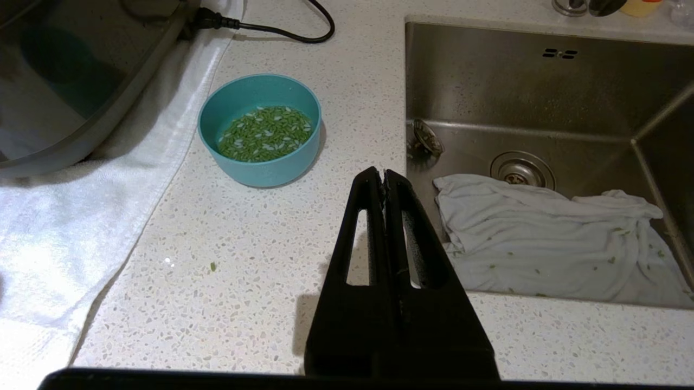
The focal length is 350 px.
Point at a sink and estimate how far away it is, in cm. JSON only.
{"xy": [542, 98], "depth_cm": 59.0}
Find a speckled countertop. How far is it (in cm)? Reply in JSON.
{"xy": [244, 281], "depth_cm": 30.3}
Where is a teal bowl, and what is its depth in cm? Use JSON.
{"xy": [261, 130], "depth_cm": 36.1}
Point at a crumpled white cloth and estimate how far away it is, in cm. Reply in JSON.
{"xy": [547, 238], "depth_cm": 55.7}
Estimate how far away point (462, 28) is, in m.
0.498
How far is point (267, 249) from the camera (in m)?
0.318
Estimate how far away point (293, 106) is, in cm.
36.9
